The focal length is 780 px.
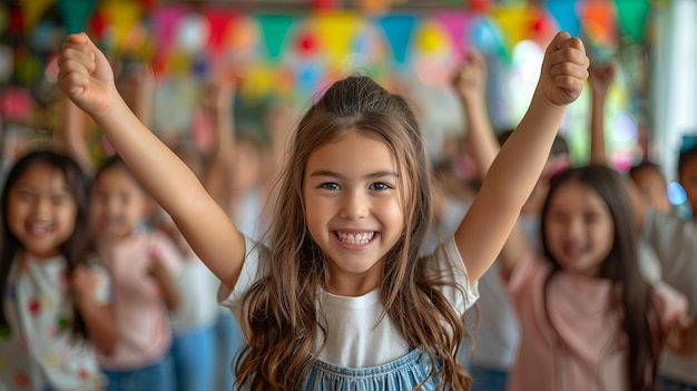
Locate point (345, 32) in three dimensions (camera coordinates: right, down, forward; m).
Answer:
(-0.02, -1.18, 5.64)

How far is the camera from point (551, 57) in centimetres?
119

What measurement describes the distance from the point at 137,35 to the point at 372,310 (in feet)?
20.6

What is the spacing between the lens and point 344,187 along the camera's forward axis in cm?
127

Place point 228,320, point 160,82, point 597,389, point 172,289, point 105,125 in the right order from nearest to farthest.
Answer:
1. point 105,125
2. point 597,389
3. point 172,289
4. point 228,320
5. point 160,82

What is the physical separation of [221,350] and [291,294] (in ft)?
8.90

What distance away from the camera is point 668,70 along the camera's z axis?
16.9ft

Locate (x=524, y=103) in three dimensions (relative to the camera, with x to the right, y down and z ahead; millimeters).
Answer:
(1851, -970, 8148)

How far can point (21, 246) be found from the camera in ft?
6.84

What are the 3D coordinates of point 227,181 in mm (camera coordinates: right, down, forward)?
(-561, -67, 3605)

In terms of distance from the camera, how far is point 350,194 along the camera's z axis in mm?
1256

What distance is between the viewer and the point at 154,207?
3.15 m

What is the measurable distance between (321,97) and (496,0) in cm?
422

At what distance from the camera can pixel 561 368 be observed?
1.87 meters

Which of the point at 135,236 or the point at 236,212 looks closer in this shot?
the point at 135,236

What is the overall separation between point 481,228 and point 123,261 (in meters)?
1.58

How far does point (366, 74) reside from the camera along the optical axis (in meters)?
1.53

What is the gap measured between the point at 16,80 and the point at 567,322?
5.13 m

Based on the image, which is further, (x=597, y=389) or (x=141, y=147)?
(x=597, y=389)

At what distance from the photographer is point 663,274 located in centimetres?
230

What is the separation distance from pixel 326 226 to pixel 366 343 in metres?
0.22

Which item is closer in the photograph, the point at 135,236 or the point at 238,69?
the point at 135,236

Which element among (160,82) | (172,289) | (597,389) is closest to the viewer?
(597,389)
